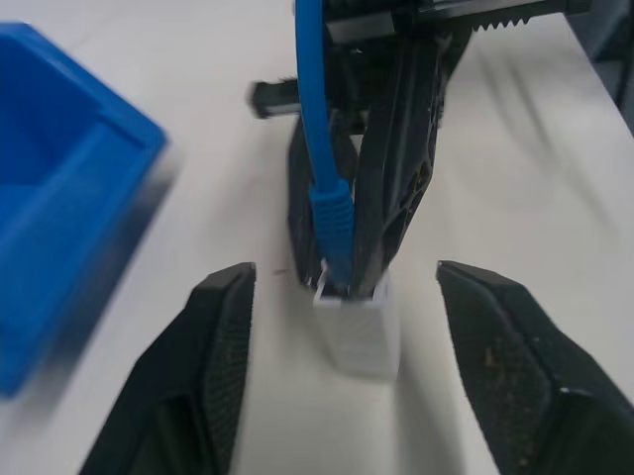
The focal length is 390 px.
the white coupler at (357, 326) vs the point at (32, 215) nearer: the white coupler at (357, 326)
